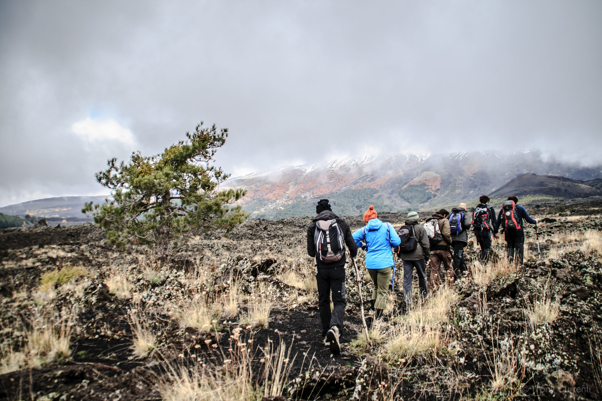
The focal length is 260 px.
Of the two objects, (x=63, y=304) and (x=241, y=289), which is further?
(x=241, y=289)

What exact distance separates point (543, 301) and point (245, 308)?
15.1 ft

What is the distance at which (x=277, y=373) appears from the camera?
91.7 inches

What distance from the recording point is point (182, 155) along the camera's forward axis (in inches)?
415

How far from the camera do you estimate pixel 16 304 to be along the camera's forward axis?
3.25 m

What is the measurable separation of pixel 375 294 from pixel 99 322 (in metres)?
4.34

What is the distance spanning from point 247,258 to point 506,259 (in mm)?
6486

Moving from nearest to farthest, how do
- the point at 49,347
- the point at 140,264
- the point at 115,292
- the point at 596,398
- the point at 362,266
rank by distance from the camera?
the point at 596,398, the point at 49,347, the point at 115,292, the point at 140,264, the point at 362,266

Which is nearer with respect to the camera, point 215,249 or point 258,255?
point 258,255

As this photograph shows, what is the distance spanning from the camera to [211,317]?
4176mm

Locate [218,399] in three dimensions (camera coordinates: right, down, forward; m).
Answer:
(-0.67, 1.62, 2.13)

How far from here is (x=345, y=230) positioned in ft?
13.0

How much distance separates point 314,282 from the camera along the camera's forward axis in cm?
638

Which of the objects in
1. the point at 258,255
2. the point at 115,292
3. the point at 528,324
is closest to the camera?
the point at 528,324

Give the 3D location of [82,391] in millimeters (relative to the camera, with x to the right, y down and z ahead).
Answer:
(-1716, 1506, 2061)

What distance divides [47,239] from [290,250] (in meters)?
25.1

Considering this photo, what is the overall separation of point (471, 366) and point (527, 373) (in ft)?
1.60

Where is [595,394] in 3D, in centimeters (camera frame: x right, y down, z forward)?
(248, 163, 220)

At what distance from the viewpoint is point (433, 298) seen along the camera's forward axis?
4.47 metres

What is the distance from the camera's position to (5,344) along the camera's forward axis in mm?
2480

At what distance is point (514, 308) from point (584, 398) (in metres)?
1.73

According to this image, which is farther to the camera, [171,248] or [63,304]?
[171,248]

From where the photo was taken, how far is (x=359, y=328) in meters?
4.28
